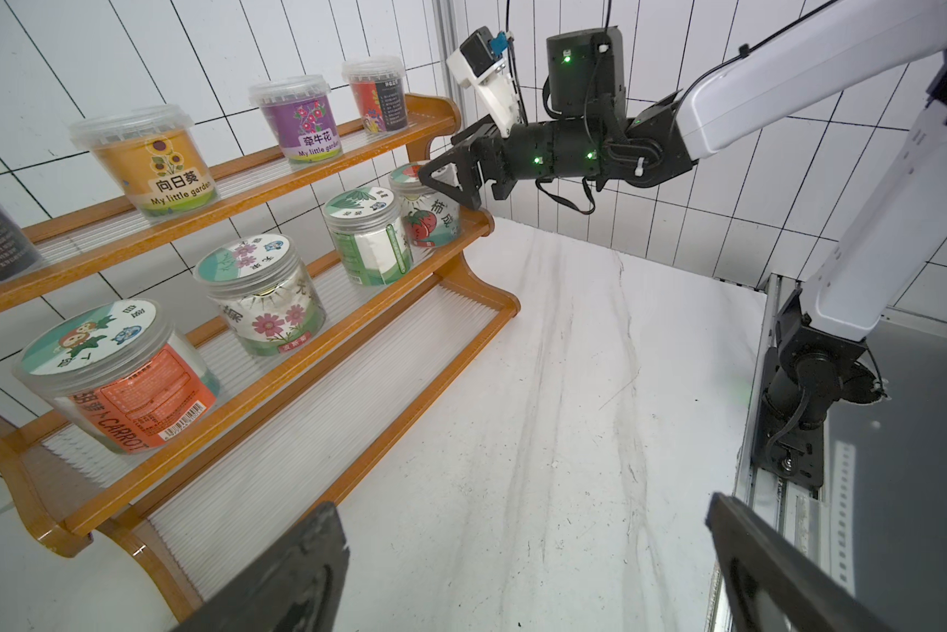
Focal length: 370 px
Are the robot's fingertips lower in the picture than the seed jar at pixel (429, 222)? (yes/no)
Yes.

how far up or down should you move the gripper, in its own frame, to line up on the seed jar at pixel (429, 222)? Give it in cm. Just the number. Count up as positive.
-3.6

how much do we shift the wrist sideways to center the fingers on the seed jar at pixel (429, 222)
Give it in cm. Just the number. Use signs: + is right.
-11.1

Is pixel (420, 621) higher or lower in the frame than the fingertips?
Lower.

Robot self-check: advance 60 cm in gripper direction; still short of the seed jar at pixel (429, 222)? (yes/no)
No.

